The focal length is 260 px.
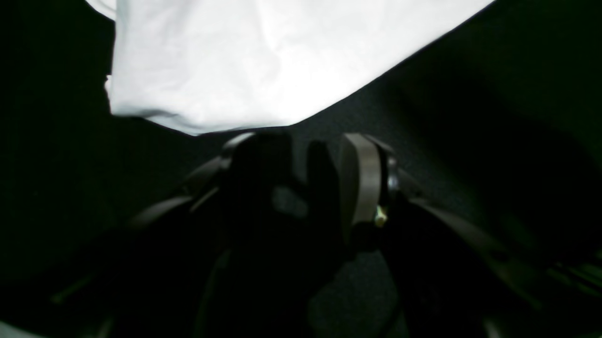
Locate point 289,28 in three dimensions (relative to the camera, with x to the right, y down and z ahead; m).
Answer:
(-0.013, -0.105, 0.186)

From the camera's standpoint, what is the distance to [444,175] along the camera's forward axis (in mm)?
170

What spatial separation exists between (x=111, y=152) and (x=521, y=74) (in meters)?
0.31

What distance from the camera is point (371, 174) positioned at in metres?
0.09

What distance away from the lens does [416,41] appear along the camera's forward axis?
0.571ft

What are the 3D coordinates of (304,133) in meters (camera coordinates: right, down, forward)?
(-0.001, -0.028, 0.186)

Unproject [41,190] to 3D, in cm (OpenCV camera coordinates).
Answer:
(-23.6, 1.7, 22.3)

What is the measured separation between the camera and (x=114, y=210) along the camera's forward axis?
21.2 cm

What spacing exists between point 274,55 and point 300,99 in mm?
38

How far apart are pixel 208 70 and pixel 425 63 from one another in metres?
0.15

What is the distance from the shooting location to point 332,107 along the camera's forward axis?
18.3cm

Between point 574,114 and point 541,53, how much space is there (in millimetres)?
44

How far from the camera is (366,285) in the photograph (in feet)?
0.57

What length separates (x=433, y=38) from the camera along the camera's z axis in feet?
0.56

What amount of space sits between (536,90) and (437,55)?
6.6 centimetres

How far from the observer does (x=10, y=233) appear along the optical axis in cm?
22.8

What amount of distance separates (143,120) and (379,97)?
0.612 ft

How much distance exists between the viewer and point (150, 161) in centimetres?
20.7
